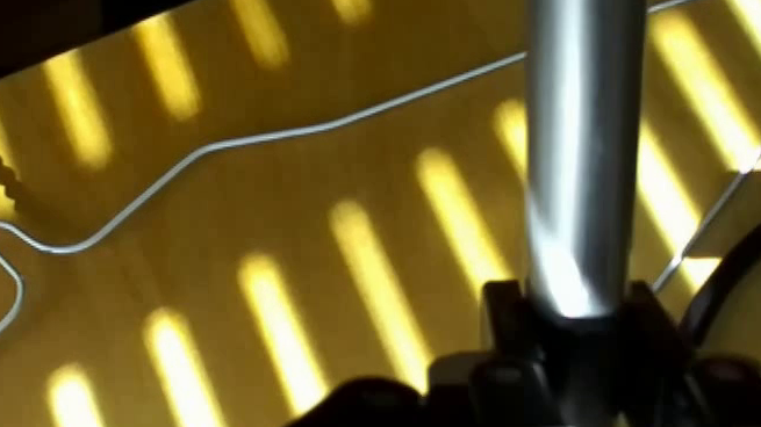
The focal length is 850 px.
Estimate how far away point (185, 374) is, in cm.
22.5
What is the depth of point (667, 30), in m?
0.259
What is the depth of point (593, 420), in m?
0.155
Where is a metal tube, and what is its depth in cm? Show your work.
Position in the image: (591, 66)
Edge pixels: (527, 62), (642, 66)
Span in the image = √((642 − 527)² + (66 − 62)²) = 115 px
Real span ≈ 1.8 cm
Distance from the camera = focal length × real span ÷ span in the image = 850 × 1.8 ÷ 115 = 13.3 cm
